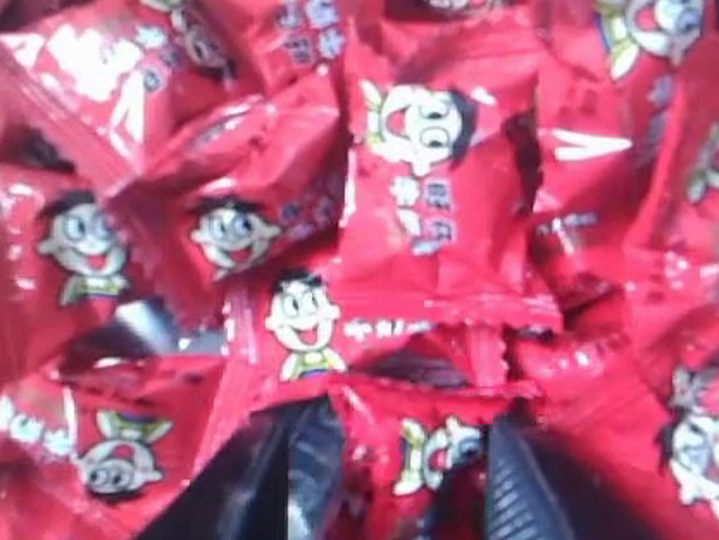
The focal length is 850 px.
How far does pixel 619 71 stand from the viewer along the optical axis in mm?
96

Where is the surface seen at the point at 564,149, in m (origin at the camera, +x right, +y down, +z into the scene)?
(0.025, -0.015, 0.101)

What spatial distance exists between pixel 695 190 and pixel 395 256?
38mm

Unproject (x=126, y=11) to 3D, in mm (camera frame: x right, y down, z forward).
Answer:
(-33, -36, 121)

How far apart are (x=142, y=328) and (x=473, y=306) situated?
49mm

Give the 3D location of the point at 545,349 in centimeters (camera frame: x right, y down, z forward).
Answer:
(2.5, 1.0, 11.2)

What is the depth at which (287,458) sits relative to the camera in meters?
0.111

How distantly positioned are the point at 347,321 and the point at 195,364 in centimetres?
2.5

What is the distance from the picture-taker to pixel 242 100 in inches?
4.90

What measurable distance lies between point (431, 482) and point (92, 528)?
0.053m

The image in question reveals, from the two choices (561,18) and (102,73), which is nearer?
(561,18)

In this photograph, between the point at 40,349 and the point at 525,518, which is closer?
the point at 525,518

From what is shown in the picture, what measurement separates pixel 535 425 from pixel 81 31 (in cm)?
8.1

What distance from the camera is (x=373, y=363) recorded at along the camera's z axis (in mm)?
117

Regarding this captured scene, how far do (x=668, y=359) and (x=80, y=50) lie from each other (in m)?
0.089

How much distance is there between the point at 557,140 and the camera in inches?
3.97

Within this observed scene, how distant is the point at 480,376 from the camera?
110 millimetres

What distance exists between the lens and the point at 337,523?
11.6 centimetres

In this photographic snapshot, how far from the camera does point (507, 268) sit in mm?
108

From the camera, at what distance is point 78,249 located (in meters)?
0.113
